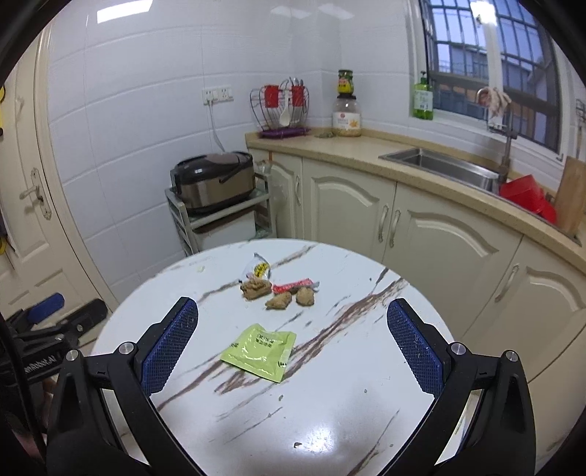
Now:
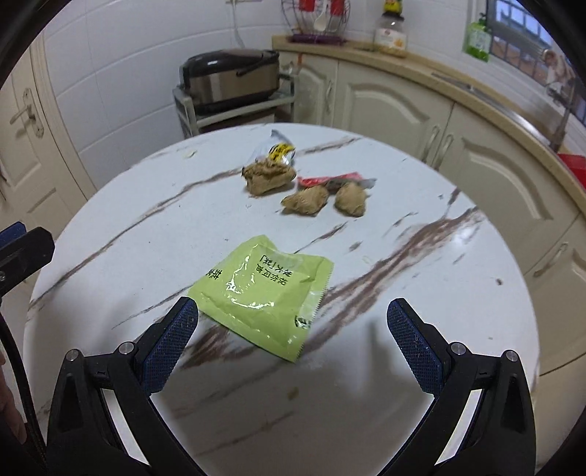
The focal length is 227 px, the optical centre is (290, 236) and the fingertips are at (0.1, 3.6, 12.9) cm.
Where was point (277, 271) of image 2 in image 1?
[266, 341]
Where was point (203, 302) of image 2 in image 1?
[230, 359]
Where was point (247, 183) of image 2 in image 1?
[243, 292]
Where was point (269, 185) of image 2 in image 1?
[257, 293]
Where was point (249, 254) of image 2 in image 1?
[251, 334]
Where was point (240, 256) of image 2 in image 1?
[247, 335]
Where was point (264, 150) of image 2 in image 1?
[251, 268]
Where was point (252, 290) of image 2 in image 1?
[254, 351]
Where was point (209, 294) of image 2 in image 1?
[233, 354]
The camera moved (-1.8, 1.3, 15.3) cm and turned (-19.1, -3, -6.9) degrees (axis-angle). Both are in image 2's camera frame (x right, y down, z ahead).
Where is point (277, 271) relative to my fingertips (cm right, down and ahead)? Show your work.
Match in image 1: (266, 341)
Lens distortion: too large to triangulate
Depth ~ 15.3 cm
Right of the camera = (x - centre x) * depth / focal length = (277 - 290) * 15.3 / 227 = -0.9 cm
Down from the camera = (y - centre y) * depth / focal length = (271 - 236) * 15.3 / 227 = 2.4 cm
From the fingertips = (right, down, depth) - fingertips = (-0.9, 2.4, 15.3) - (0.1, 3.6, 12.9) = (-1.0, -1.2, 2.4) cm
Between the fingers? no
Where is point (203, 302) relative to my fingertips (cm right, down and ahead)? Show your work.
Match in image 1: (230, 359)
Lens distortion: too large to triangulate
Depth ~ 13.6 cm
Right of the camera ~ -5.7 cm
Down from the camera ~ 4.3 cm
From the fingertips = (right, down, depth) - fingertips = (-5.7, 4.3, 13.6) - (0.1, 3.6, 12.9) = (-5.8, 0.7, 0.7) cm
Between the fingers? no
